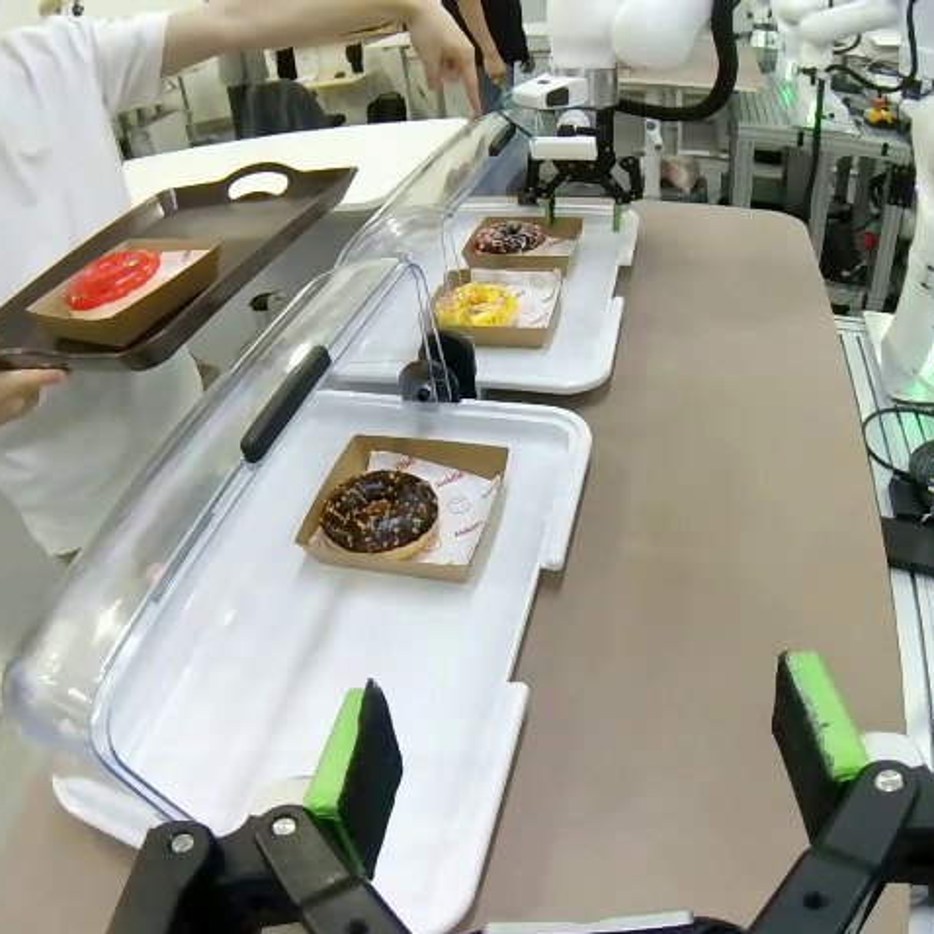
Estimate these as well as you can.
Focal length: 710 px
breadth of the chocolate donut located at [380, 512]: 0.090 m
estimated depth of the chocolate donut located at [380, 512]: 0.539 m
